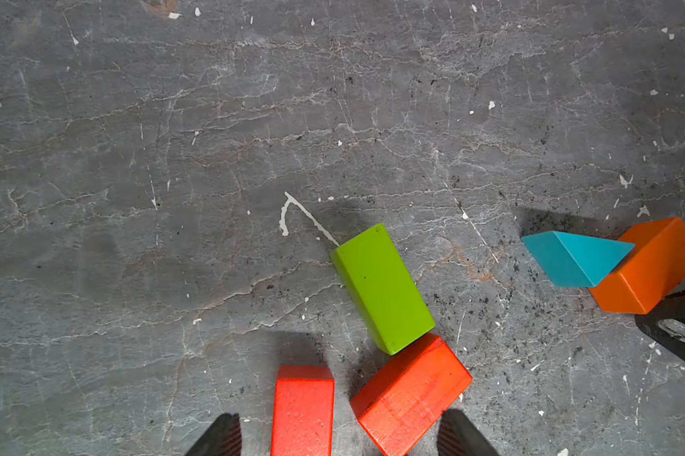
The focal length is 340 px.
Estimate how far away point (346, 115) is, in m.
0.217
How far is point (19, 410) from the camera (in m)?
0.173
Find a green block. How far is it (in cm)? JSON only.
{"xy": [380, 285], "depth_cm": 17.8}
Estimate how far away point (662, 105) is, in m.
0.256
